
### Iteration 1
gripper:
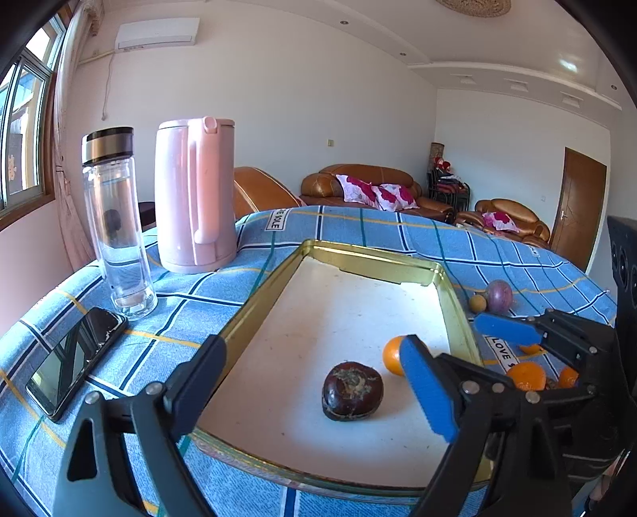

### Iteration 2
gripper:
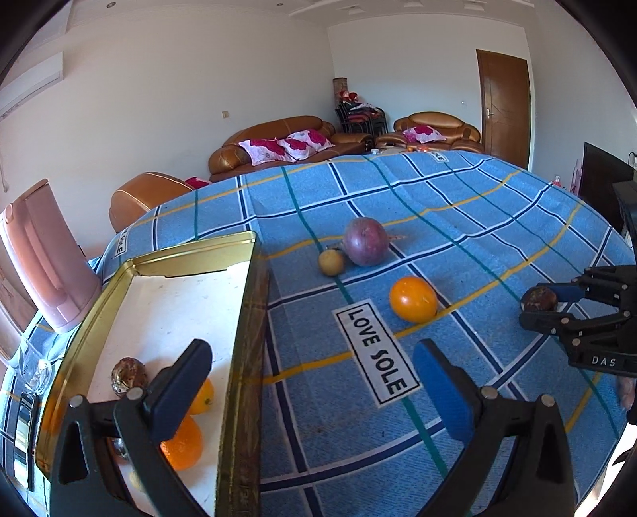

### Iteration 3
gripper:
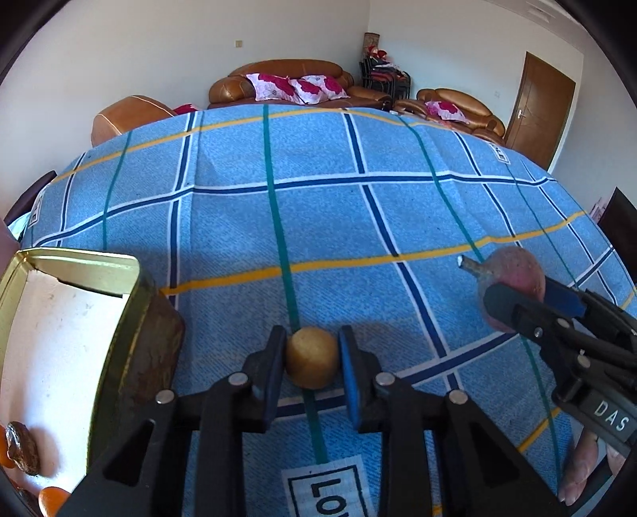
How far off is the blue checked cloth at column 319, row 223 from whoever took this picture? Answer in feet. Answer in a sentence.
The image puts the blue checked cloth at column 319, row 223 at a depth of 0.6 feet.
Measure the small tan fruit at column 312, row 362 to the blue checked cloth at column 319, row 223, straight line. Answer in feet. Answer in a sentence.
The small tan fruit at column 312, row 362 and the blue checked cloth at column 319, row 223 sit about 0.3 feet from each other.
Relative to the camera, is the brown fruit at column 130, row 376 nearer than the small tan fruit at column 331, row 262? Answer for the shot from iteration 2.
yes
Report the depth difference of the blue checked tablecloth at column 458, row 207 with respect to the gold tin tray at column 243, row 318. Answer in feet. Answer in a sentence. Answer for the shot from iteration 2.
Along the viewing axis, the blue checked tablecloth at column 458, row 207 lies beyond the gold tin tray at column 243, row 318 by 0.6 feet.
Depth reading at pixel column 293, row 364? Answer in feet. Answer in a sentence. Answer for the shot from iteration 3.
The estimated depth of pixel column 293, row 364 from the camera is 0.3 feet.
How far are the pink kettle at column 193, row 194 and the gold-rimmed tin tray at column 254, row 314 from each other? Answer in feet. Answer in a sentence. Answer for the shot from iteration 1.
The distance of the pink kettle at column 193, row 194 from the gold-rimmed tin tray at column 254, row 314 is about 0.6 feet.
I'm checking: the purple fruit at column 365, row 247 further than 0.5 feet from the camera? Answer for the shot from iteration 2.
yes
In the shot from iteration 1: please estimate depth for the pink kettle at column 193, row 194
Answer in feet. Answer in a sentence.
The z-distance from the camera to the pink kettle at column 193, row 194 is 0.9 feet.
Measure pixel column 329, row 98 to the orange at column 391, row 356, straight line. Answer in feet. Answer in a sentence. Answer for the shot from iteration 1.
From pixel column 329, row 98 to the orange at column 391, row 356 it is 10.1 feet.
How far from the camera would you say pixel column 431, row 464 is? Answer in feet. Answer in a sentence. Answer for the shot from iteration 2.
Pixel column 431, row 464 lies at roughly 0.3 feet from the camera.
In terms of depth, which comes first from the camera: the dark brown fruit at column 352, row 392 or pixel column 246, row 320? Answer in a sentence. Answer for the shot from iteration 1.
Checking the dark brown fruit at column 352, row 392 against pixel column 246, row 320, the one with less depth is the dark brown fruit at column 352, row 392.
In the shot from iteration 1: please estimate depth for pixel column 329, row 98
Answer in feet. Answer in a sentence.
The depth of pixel column 329, row 98 is 7.8 feet.
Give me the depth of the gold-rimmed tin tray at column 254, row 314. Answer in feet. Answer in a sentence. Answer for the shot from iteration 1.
Seen from the camera, the gold-rimmed tin tray at column 254, row 314 lies at a depth of 0.7 feet.
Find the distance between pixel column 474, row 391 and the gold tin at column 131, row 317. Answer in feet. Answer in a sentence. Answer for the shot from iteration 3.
The segment joining pixel column 474, row 391 and the gold tin at column 131, row 317 has a length of 0.6 feet.
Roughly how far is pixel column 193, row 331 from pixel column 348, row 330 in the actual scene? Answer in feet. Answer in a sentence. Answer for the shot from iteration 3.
Pixel column 193, row 331 and pixel column 348, row 330 sit about 0.3 feet from each other.
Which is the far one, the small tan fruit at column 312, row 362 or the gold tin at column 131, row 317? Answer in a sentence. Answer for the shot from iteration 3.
Measured from the camera, the farther of the small tan fruit at column 312, row 362 and the gold tin at column 131, row 317 is the small tan fruit.
